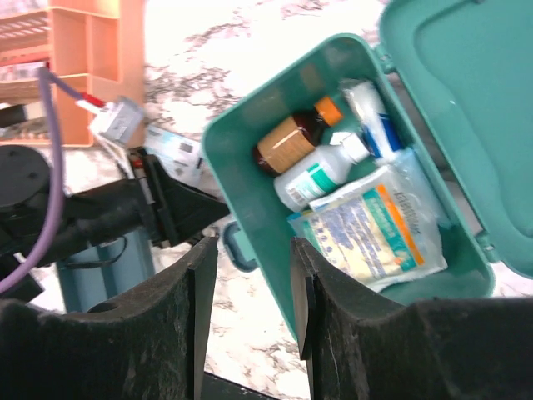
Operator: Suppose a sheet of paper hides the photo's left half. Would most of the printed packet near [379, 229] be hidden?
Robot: no
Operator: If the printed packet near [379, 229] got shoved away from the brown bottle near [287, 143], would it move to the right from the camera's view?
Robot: yes
